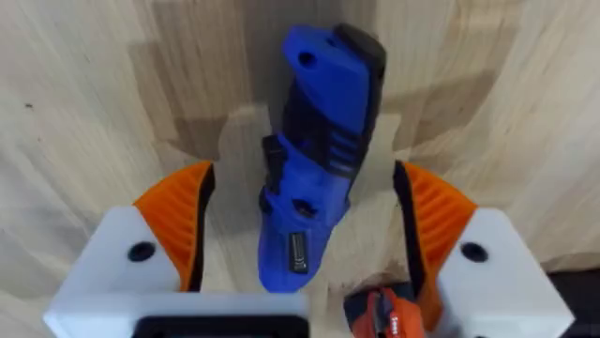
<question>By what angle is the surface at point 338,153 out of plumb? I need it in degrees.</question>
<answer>80°</answer>
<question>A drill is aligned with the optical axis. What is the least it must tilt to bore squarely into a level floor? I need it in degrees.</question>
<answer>46°</answer>
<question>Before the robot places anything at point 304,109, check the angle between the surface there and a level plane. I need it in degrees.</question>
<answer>37°</answer>
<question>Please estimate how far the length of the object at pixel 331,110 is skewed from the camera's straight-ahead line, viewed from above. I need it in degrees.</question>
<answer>8°</answer>
